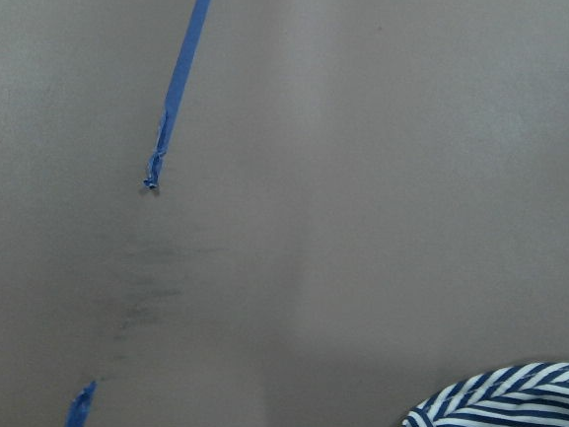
<question>How far is the surface at (34, 362) from where the picture was taken?</question>
<answer>23.6 cm</answer>
<question>what is distance between the surface at (367, 149) and the surface at (238, 70)</question>
<answer>9.8 cm</answer>
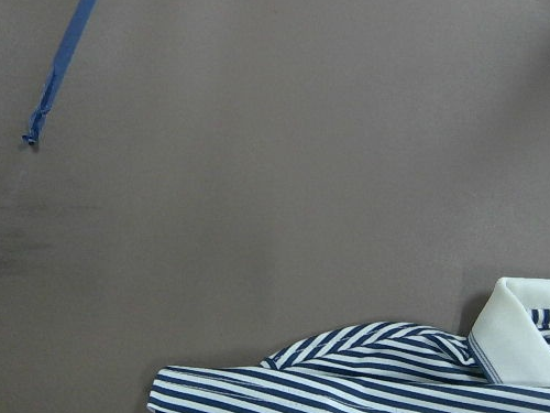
<question>How far is the surface at (209, 379) from where the picture was taken?</question>
<answer>25.9 cm</answer>
<question>what is distance between the surface at (209, 379) and the surface at (32, 207)</question>
<answer>13.7 cm</answer>
